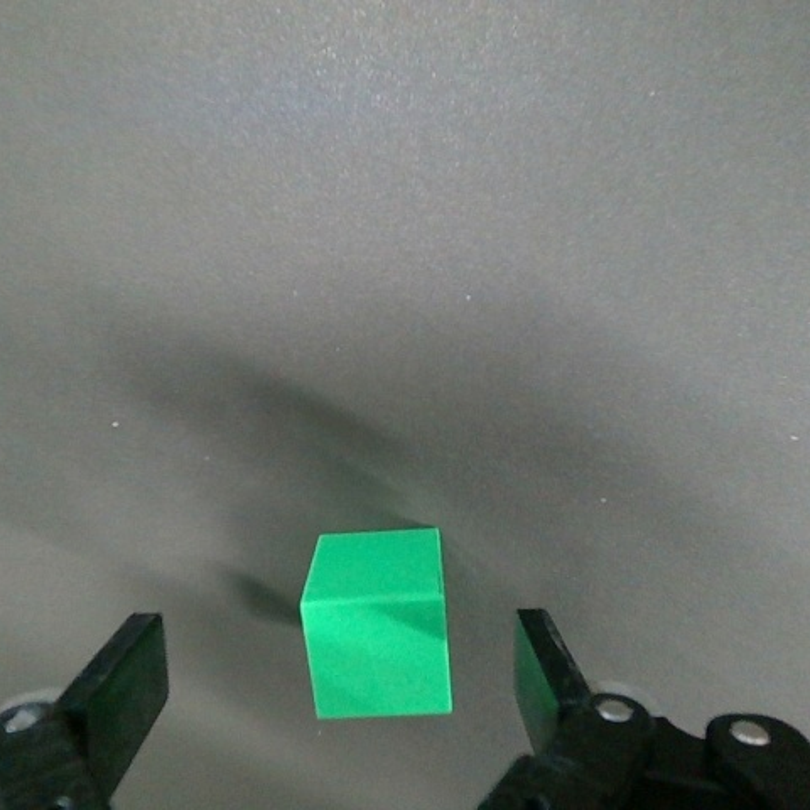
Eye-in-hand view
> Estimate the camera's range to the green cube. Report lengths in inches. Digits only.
6.3
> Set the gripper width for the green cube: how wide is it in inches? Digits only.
1.4
